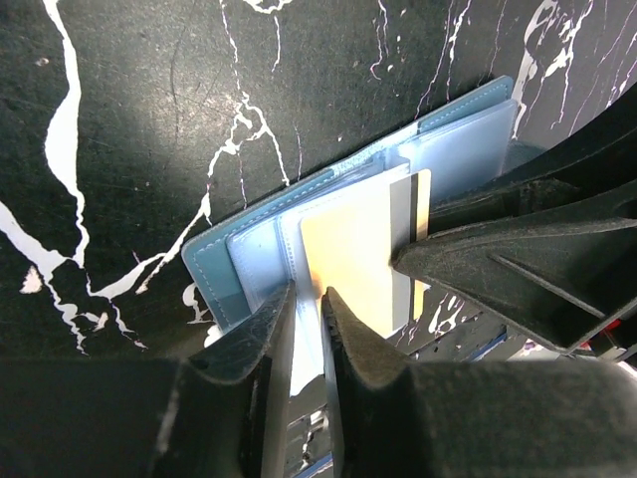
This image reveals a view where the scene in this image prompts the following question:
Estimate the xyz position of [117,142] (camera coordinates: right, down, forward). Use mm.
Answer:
(-47, -24, 93)

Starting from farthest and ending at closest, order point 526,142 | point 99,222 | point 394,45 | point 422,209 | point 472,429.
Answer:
point 526,142 > point 422,209 > point 394,45 > point 99,222 > point 472,429

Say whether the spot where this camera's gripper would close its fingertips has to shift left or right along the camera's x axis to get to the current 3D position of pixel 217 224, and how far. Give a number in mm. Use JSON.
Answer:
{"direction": "left", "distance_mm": 28}

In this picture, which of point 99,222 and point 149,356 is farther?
point 149,356

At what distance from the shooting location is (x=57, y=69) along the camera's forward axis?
79 millimetres

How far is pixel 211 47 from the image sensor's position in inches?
3.75

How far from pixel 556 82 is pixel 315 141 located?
0.162 metres

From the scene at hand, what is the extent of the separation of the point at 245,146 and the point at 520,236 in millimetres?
103

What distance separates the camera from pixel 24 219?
0.293ft

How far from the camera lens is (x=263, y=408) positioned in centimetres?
6.4

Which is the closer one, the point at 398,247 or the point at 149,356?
the point at 149,356

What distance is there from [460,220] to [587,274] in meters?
0.052

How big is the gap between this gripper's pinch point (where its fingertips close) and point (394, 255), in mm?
41

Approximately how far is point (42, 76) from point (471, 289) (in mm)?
157

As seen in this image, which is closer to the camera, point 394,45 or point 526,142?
point 394,45

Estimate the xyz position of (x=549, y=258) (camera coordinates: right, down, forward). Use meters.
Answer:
(0.092, 0.006, 0.150)

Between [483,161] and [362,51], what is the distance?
0.088 meters

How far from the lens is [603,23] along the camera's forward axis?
0.207 m

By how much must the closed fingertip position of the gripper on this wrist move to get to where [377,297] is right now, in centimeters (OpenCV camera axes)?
(3.1, 0.6, 2.4)

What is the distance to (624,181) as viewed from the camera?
0.485ft

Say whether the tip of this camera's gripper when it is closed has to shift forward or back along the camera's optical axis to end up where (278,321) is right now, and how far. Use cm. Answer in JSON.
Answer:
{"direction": "back", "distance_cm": 4.8}

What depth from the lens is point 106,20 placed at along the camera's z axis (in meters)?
0.080

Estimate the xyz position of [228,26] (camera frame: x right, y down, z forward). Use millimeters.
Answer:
(-20, -53, 95)

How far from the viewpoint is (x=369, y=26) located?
119 millimetres

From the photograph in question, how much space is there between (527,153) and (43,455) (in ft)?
0.714

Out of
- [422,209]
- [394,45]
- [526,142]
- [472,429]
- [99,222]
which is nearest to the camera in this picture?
[472,429]

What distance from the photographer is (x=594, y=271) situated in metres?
0.150
